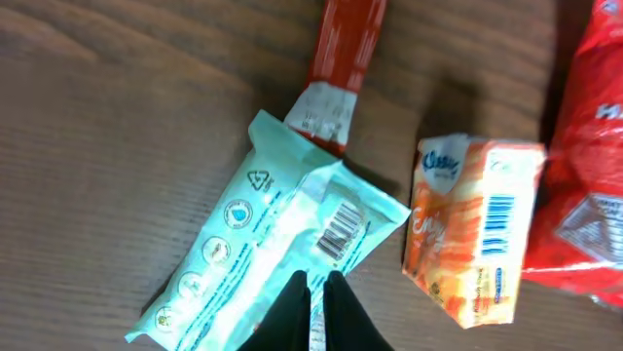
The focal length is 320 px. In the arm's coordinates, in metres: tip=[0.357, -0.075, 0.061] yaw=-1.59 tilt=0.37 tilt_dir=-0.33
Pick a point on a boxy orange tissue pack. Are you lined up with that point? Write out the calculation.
Boxy orange tissue pack: at (475, 226)
Going straight down, the gripper lands at: (299, 240)
Offset right in the picture ≈ 0.066 m
Offset up in the picture ≈ 0.012 m
Picture right, in the arm's axes = (cos(yaw), sin(yaw)) = (cos(-1.59), sin(-1.59)) = (-0.019, -1.000)
Picture up, in the arm's axes = (-sin(yaw), cos(yaw)) = (1.000, -0.019)
Move = offset right × picture right + offset up × picture up = 0.066 × (-0.019, -1.000) + 0.012 × (1.000, -0.019) = (0.011, -0.066) m
New position = tip + move = (0.357, -0.075) + (0.011, -0.066) = (0.368, -0.141) m
Distance to move = √(0.011² + (-0.066)²) = 0.067 m
Lined up (within 0.02 m)? 0.067 ≥ 0.02, so no
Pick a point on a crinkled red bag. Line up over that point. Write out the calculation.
Crinkled red bag: at (589, 167)
Going straight down, the gripper lands at: (299, 240)
Offset right in the picture ≈ 0.128 m
Offset up in the picture ≈ 0.033 m
Picture right, in the arm's axes = (cos(yaw), sin(yaw)) = (cos(-1.59), sin(-1.59)) = (-0.019, -1.000)
Picture up, in the arm's axes = (-sin(yaw), cos(yaw)) = (1.000, -0.019)
Move = offset right × picture right + offset up × picture up = 0.128 × (-0.019, -1.000) + 0.033 × (1.000, -0.019) = (0.031, -0.129) m
New position = tip + move = (0.357, -0.075) + (0.031, -0.129) = (0.388, -0.204) m
Distance to move = √(0.031² + (-0.129)²) = 0.133 m
Lined up to begin with (within 0.02 m)? 0.133 ≥ 0.02, so no
